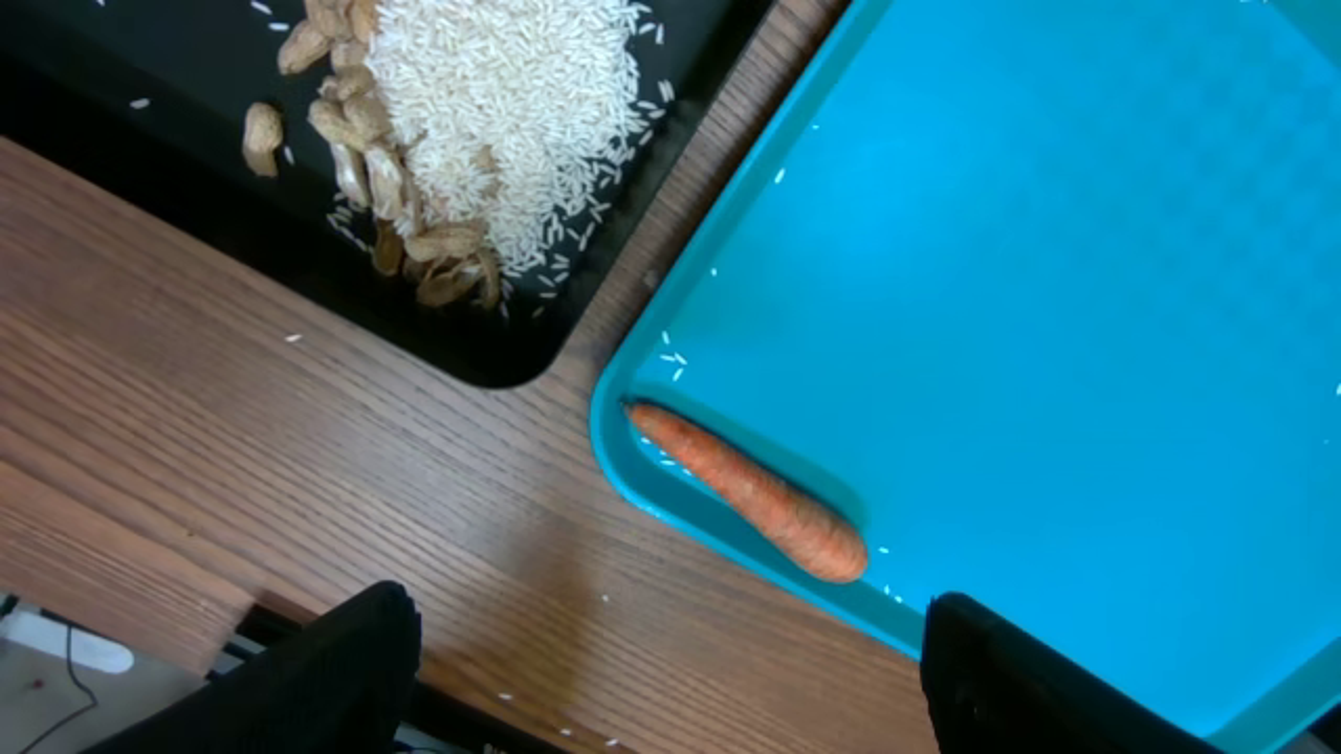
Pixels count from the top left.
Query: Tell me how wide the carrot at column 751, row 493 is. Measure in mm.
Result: 22 mm
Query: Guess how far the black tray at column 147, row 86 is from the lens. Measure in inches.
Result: 9.3 in
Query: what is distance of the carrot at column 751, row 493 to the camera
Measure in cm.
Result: 28.3 cm
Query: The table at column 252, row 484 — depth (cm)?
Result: 30.1 cm
